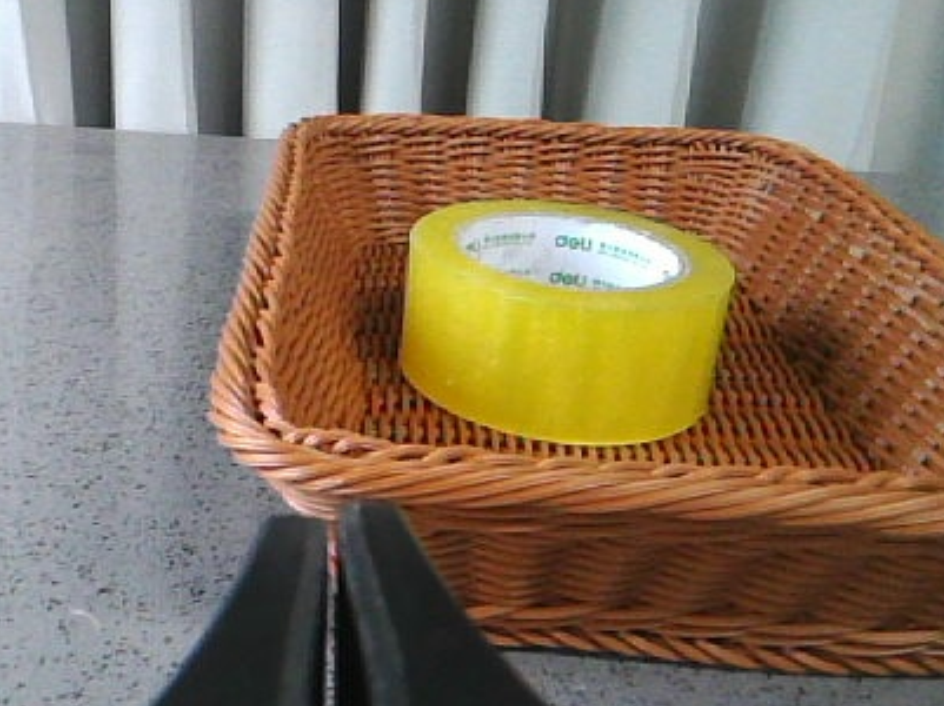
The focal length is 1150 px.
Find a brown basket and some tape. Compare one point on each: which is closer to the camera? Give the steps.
Brown basket: pixel (883, 495), depth ≈ 24.6 cm
Tape: pixel (566, 323), depth ≈ 35.5 cm
Comparison: 24.6 < 35.5
Closer to the camera: brown basket
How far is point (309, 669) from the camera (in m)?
0.087
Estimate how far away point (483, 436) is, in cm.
38.1
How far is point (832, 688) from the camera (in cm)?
28.8
